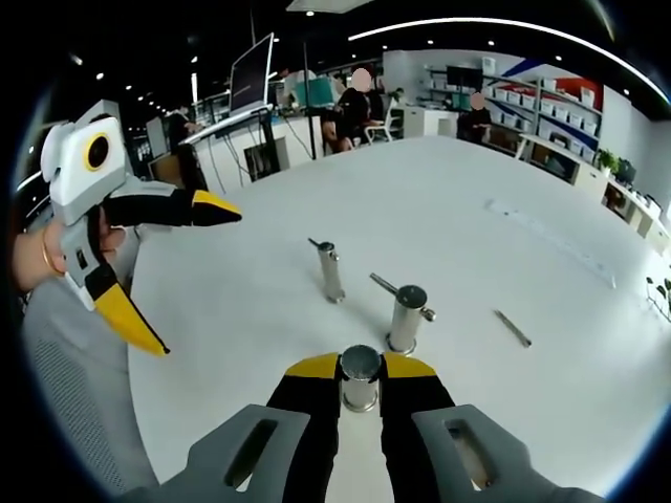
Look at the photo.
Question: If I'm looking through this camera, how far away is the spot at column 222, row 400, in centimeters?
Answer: Approximately 13.2 cm.

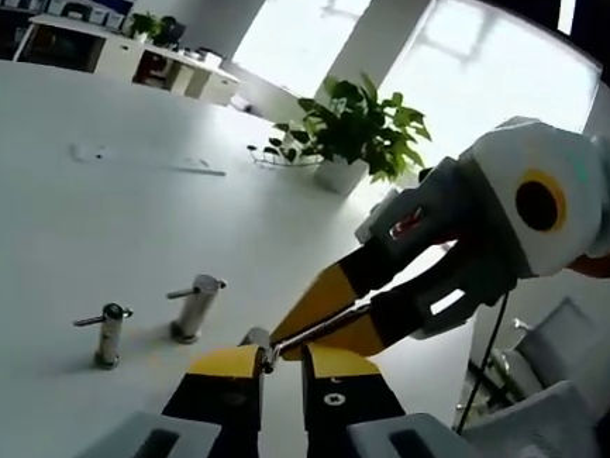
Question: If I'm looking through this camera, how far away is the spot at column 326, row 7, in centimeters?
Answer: Approximately 299.3 cm.

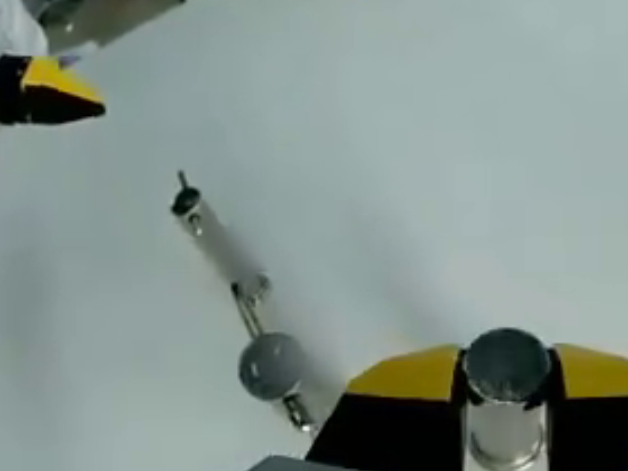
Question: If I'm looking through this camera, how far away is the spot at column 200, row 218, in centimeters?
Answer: Approximately 17.7 cm.

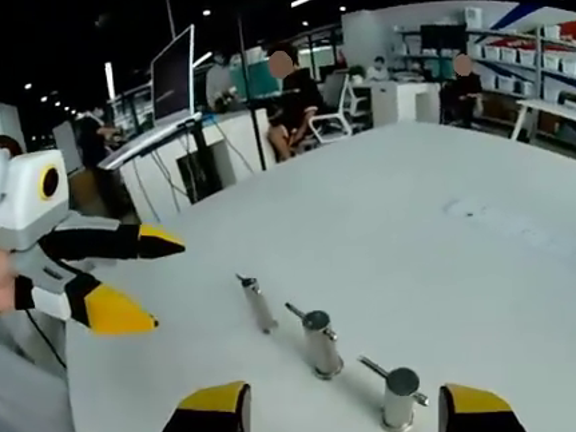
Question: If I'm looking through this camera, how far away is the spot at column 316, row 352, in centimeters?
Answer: Approximately 18.9 cm.

